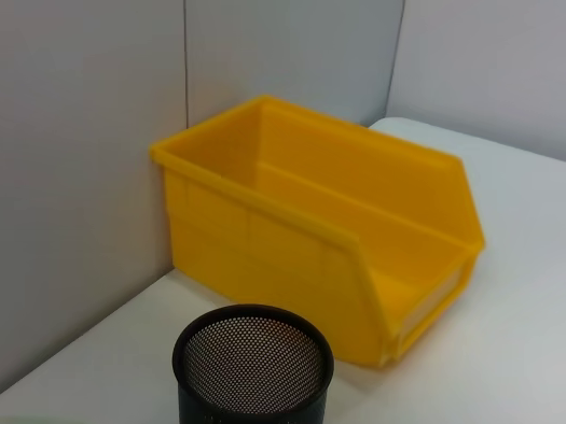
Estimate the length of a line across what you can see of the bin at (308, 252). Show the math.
True size ≈ 24.4 cm
Edges: (163, 182), (469, 281)
Apparent size = sqrt((469 - 163)^2 + (281 - 182)^2) = 322 px
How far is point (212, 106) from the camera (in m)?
0.541
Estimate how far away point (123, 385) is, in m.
0.458
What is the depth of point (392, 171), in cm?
50.9
